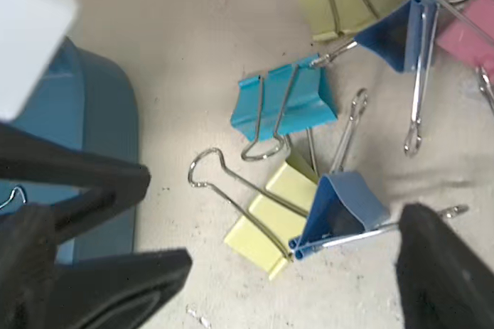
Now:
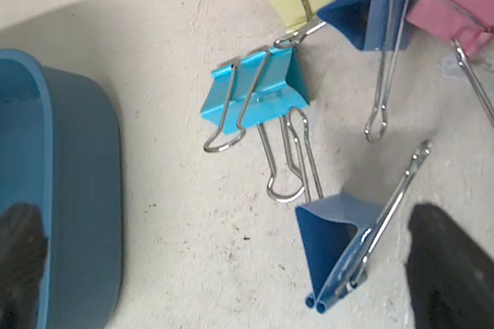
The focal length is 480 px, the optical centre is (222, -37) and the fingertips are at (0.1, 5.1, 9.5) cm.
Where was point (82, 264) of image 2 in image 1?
[102, 238]
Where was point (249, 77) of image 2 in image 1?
[280, 87]
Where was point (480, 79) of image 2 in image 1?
out of view
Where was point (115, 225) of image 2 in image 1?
[129, 203]
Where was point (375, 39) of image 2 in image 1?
[411, 63]
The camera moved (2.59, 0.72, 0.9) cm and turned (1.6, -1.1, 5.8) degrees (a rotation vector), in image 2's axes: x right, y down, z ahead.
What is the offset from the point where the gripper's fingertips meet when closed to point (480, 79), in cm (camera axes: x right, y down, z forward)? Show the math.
Same point in image 1: out of view, so can't triangulate
Depth by eye ≈ 20.9 cm
Right of the camera ≈ 11.2 cm
Down from the camera ≈ 4.7 cm
From the fingertips = (right, down, depth) - fingertips = (11.2, 4.7, 20.9) - (0.1, 5.1, 9.5) = (11.1, -0.4, 11.4) cm
Between the fingers? no
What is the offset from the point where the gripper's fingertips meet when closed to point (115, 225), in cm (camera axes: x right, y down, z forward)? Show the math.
Same point in image 1: (129, 203)
Lens distortion: small
Corrected for the turn = (129, 203) rotated by (-1.6, 1.1, -5.8) degrees = (163, 227)
Parallax in x = 163 - 115 = 48 px
Pixels from centre = 163 - 222 = -59 px
Depth = (focal length × move right - pixels from centre × move ahead) / parallax = (480 × 2.59 - (-59) × 0.9) / 48 = (1243.2 - (-53.1)) / 48 = 1296.3 / 48 = 27.0 cm
Right of the camera ≈ -6.0 cm
Down from the camera ≈ 13.8 cm
From the fingertips = (right, down, depth) - fingertips = (-6.0, 13.8, 27.0) - (0.1, 5.1, 9.5) = (-6.1, 8.7, 17.5) cm
Between the fingers? no
